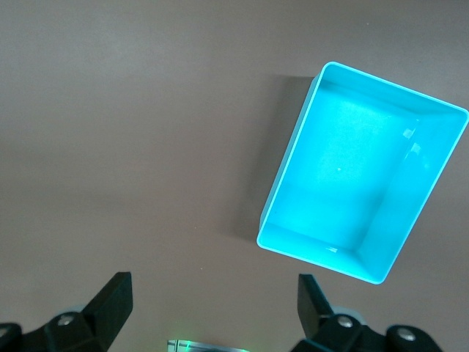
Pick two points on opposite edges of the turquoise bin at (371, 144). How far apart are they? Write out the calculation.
True size ≈ 32.1 cm
Edges: (326, 268), (396, 84)
Apparent size = sqrt((396 - 326)^2 + (268 - 84)^2) = 197 px
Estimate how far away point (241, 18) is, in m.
0.50
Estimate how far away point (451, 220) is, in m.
0.58
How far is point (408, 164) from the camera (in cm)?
52.8
